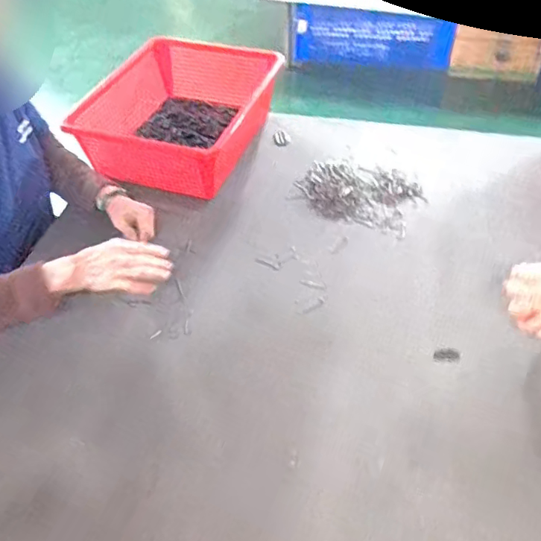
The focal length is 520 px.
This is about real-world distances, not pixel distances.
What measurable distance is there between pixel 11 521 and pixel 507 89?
8.366 feet

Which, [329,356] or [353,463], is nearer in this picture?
[353,463]

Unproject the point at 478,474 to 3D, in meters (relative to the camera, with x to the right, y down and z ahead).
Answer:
(0.244, 0.239, 0.611)

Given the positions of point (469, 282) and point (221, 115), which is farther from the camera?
point (221, 115)

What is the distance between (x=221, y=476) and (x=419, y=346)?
12.85 inches

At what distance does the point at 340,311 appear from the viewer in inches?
30.64

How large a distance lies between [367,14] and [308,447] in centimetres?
220.6

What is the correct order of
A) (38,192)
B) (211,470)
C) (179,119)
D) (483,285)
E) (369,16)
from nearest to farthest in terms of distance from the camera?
(211,470), (483,285), (38,192), (179,119), (369,16)

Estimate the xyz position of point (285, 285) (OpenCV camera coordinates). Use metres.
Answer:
(0.024, 0.023, 0.819)

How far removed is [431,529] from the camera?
56.7cm

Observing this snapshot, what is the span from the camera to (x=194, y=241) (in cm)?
89.9

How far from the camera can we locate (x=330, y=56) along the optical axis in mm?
2486

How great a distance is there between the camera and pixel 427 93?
254.1 centimetres

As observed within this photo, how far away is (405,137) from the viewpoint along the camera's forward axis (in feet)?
3.693

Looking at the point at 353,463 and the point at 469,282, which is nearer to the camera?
the point at 353,463

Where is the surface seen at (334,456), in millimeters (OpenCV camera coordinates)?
(78, 224, 629)

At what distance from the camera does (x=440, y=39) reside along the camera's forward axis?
7.820ft

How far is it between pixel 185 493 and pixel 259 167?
63.5 centimetres

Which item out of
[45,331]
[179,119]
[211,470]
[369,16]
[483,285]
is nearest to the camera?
[211,470]

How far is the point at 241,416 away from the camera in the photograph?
26.05 inches

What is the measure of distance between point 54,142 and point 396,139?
680 mm

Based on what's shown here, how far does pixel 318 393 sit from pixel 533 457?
0.265m

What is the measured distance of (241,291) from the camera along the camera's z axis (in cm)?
81.5
